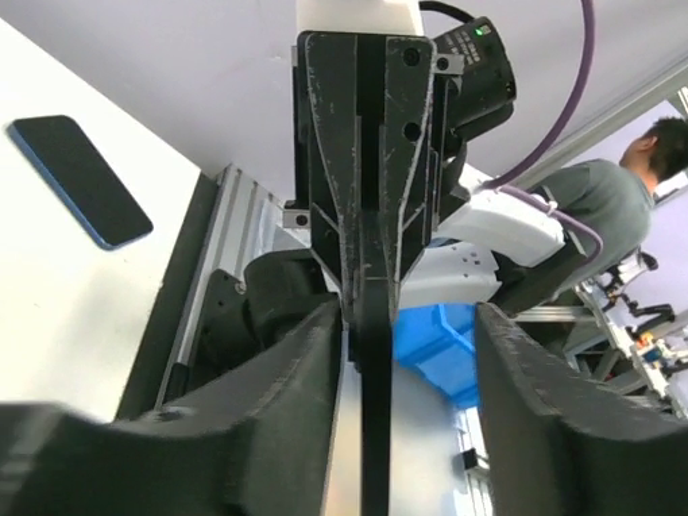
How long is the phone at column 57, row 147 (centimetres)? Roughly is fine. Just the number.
15
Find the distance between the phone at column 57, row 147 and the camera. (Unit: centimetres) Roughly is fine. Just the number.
51
